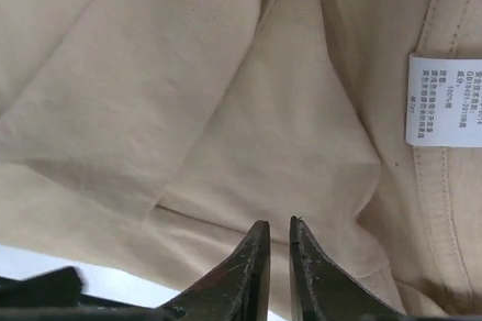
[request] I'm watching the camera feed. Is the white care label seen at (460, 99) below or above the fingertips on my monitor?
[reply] above
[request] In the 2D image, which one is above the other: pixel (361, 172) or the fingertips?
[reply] pixel (361, 172)
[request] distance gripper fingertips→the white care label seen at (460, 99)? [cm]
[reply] around 7.2 cm
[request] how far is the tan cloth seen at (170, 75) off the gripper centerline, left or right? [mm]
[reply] 41 mm to the left
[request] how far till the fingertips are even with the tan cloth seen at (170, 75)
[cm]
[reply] around 5.0 cm
